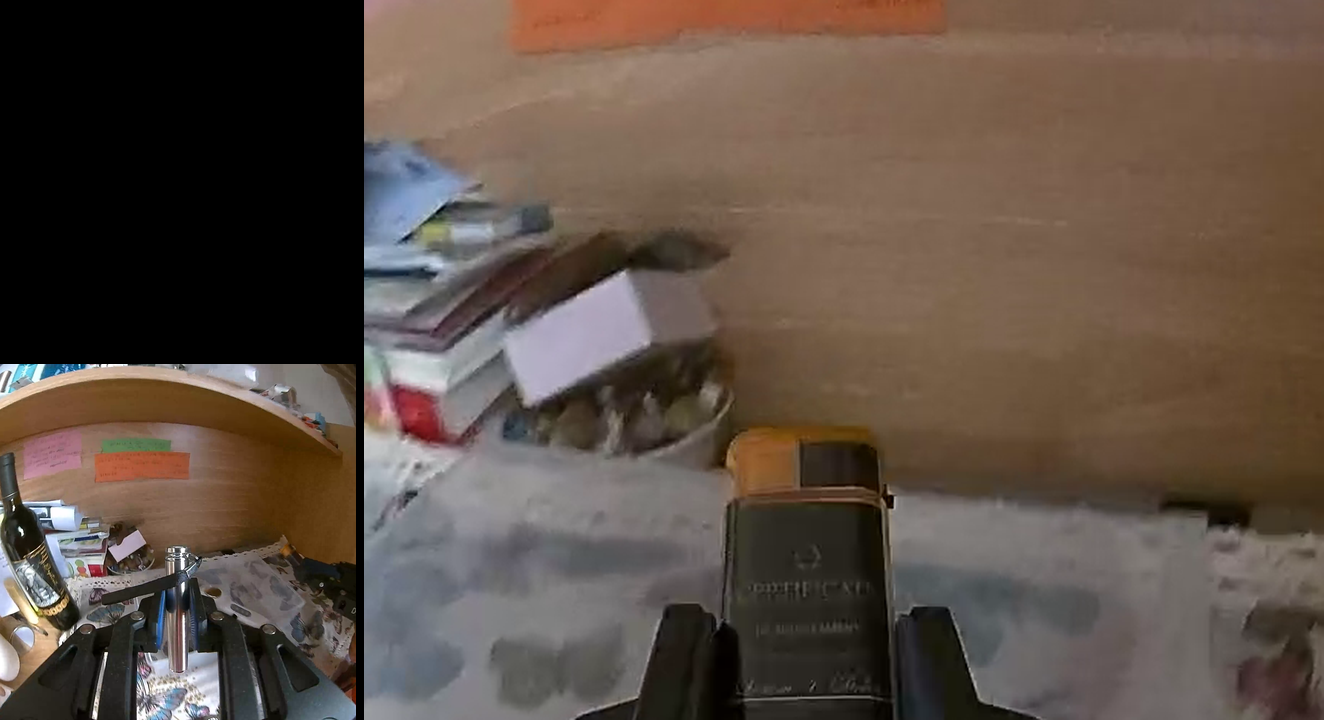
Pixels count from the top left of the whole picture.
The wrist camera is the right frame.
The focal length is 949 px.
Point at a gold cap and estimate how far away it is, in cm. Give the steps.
Pixel: (771, 464)
Endpoints: (728, 464), (876, 456)
Size in pixels = sqrt((876 - 728)**2 + (464 - 456)**2) = 148 px
Actual size ~ 2.1 cm
Distance from the camera = focal length * actual size / size in pixels = 949 * 2.1 / 148 = 13.5 cm
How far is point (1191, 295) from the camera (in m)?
0.37
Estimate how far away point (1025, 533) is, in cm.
36.3
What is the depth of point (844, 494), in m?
0.13
